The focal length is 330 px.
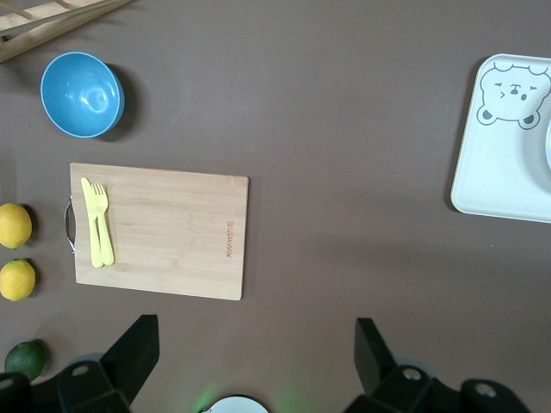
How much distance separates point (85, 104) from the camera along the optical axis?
1.905 feet

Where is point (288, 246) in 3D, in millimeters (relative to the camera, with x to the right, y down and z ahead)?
(20, 68, 626)

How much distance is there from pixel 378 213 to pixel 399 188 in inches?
2.33

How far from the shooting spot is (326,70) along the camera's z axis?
0.561 m

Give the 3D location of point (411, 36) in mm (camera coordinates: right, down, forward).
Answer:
(220, -286, 544)

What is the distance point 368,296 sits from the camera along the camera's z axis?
2.088 feet

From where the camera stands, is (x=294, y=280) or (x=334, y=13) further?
(x=294, y=280)

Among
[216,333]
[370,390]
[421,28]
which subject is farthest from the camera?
[216,333]

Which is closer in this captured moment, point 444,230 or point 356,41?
point 356,41

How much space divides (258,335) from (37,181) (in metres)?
0.518

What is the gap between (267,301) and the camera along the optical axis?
0.649m

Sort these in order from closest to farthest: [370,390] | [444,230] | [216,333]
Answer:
1. [370,390]
2. [444,230]
3. [216,333]

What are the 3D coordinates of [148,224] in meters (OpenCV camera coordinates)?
(-0.241, 0.027, 0.619)

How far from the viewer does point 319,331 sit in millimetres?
656

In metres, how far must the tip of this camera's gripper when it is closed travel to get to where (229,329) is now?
0.539

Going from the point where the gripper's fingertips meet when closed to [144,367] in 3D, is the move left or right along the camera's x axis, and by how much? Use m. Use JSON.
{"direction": "left", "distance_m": 0.045}

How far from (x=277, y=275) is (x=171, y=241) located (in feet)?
0.687

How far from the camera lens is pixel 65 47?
1.889 ft

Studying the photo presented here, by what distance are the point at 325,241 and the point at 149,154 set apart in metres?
0.360

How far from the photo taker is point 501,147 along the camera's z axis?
56.8 cm

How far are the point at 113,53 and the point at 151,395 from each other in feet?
2.234

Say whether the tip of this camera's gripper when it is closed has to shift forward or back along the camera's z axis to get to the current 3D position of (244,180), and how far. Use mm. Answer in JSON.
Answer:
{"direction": "forward", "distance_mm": 428}

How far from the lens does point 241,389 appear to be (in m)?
0.691

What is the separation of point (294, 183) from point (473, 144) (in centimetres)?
31.5

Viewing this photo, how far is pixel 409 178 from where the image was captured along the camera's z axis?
590mm

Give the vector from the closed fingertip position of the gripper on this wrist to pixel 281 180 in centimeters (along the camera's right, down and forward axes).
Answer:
(1.6, -11.6, 43.8)
